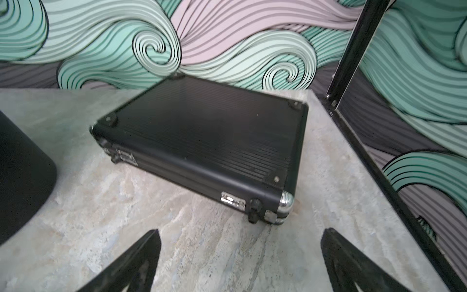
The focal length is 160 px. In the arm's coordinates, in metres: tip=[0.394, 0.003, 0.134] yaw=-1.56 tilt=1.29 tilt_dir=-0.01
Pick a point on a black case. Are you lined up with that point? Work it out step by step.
Black case: pixel (202, 136)
Spot straight below the gripper: (232, 281)
Offset right in the image ~ -0.050 m
Offset up in the image ~ 0.144 m
Image right, in the arm's axes = (cos(yaw), sin(yaw)) = (cos(-1.56), sin(-1.56)) = (0.011, -1.000)
Image up, in the arm's axes = (-sin(yaw), cos(yaw)) = (1.000, 0.011)
Move = offset right * image right + offset up * image up = -0.050 * (0.011, -1.000) + 0.144 * (1.000, 0.011) = (0.143, 0.052) m
New position = tip + move = (0.394, 0.003) + (0.143, 0.052) = (0.537, 0.055) m
Length of the move = sqrt(0.143**2 + 0.052**2) = 0.152 m
Lined up (within 0.02 m)? 0.152 >= 0.02, so no
